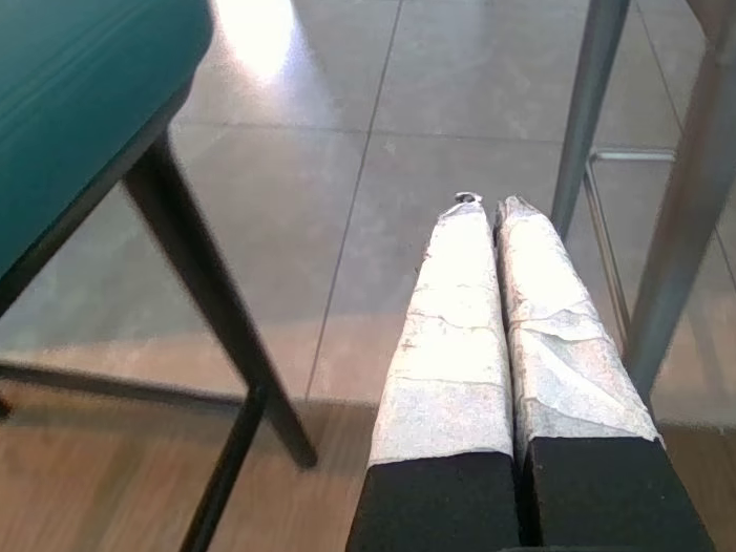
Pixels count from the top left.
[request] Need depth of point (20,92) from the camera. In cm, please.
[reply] It's 28.3 centimetres away.
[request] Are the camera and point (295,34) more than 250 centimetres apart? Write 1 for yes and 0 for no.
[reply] 0
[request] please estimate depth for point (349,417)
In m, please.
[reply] 0.868 metres, roughly.
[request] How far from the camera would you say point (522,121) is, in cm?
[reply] Close to 130.7 centimetres.
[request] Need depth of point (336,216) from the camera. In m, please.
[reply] Roughly 1.136 metres.
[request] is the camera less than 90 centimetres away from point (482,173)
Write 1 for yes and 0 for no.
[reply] 0
